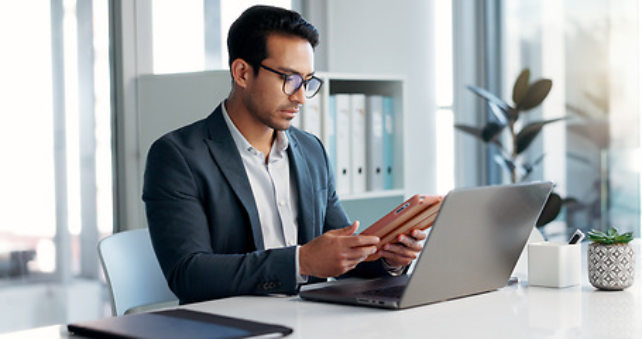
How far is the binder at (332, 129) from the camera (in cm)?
335.0
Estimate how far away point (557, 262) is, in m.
1.831
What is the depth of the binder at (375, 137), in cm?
350.8
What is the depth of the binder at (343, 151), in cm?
339.1
